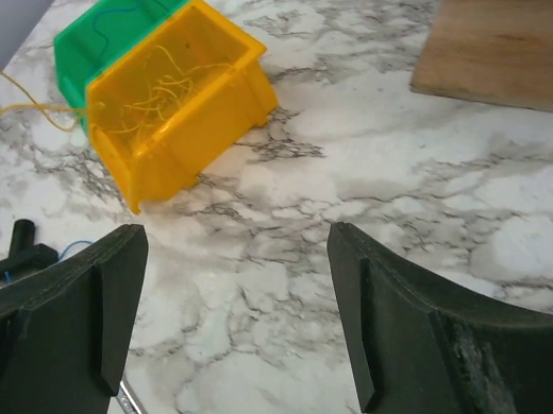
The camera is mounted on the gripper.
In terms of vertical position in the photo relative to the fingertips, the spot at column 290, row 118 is further up.
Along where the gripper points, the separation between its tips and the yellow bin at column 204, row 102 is 19 cm.
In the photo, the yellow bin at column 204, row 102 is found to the left of the gripper.
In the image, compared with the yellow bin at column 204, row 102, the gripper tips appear lower.
